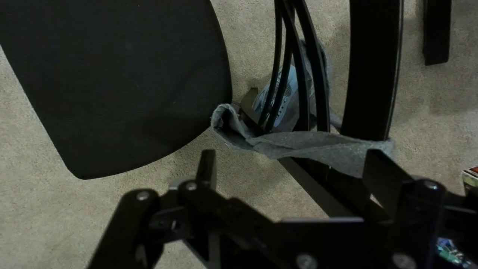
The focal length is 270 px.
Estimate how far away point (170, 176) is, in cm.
116.4
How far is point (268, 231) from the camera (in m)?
0.082
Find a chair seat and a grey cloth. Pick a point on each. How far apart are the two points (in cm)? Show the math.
Chair seat: pixel (118, 61), depth ~ 55.1 cm
Grey cloth: pixel (336, 150), depth ~ 20.9 cm
Difference in the image plane ~ 35.7 cm
Depth difference = 55.1 - 20.9 = 34.2 cm
Straight-line distance = sqrt(difference in the image plane**2 + depth difference**2) = sqrt(35.7**2 + 34.2**2) = 49.4 cm
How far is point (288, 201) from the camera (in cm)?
120.7
